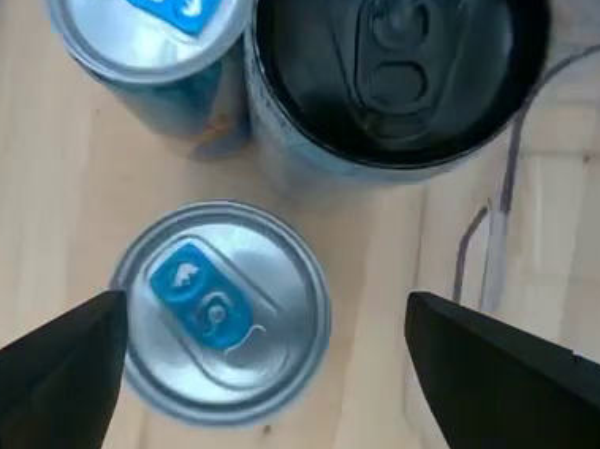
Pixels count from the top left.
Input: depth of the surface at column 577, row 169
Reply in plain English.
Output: Measured from the camera, the surface at column 577, row 169 is 0.261 m away.
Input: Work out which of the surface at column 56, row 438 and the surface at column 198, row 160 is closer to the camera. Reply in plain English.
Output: Comparing the surface at column 56, row 438 with the surface at column 198, row 160, the nearer to the camera is the surface at column 56, row 438.
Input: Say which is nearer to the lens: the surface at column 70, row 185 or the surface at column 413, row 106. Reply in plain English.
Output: The surface at column 70, row 185 and the surface at column 413, row 106 differ in depth, and the closer of them is the surface at column 413, row 106.
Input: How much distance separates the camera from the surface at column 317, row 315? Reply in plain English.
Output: From where the picture was taken, the surface at column 317, row 315 is about 0.117 m away.
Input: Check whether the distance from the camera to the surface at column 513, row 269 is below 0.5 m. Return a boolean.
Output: True
